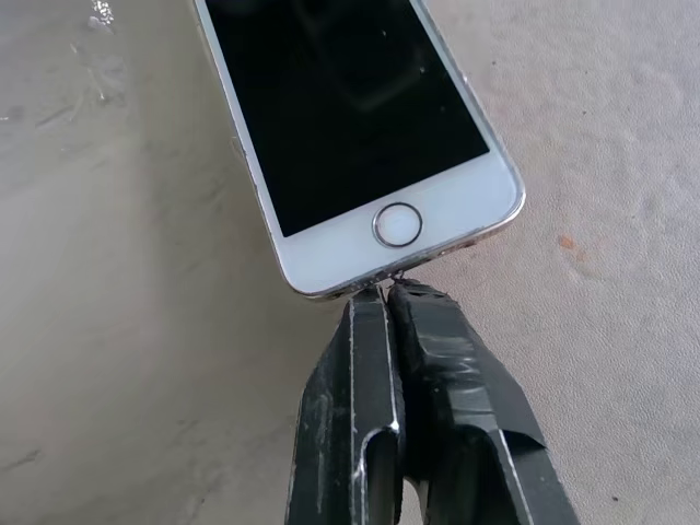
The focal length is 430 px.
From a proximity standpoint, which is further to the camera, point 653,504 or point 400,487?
point 653,504

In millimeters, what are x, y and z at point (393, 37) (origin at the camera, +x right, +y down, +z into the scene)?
(13, -58, 110)

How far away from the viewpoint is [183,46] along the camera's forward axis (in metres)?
0.138

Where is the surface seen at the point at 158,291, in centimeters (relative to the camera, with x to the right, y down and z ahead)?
(-5.2, 0.8, 12.1)

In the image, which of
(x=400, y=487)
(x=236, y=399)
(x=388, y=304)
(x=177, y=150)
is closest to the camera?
(x=400, y=487)

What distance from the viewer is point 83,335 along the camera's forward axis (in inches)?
4.80

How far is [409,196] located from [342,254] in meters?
0.020

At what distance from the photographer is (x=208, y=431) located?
0.110m

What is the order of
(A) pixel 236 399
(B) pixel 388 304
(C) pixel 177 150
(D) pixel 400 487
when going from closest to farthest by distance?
(D) pixel 400 487, (B) pixel 388 304, (A) pixel 236 399, (C) pixel 177 150

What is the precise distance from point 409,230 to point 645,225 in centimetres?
6.1

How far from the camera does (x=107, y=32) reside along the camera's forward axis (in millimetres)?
144

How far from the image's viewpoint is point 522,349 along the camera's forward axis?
0.335ft

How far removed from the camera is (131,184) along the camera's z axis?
13.1 cm

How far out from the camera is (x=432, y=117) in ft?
0.336

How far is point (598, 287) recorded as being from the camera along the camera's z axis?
4.09 inches

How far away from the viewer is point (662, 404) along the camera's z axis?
9.6cm

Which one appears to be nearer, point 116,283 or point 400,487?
point 400,487

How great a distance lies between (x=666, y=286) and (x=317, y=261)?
83 mm

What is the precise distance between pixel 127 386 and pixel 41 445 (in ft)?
0.095

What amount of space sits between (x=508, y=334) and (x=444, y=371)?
48mm

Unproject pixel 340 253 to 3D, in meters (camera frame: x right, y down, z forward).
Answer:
(-0.001, -0.002, 0.098)

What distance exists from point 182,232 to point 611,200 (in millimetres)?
116
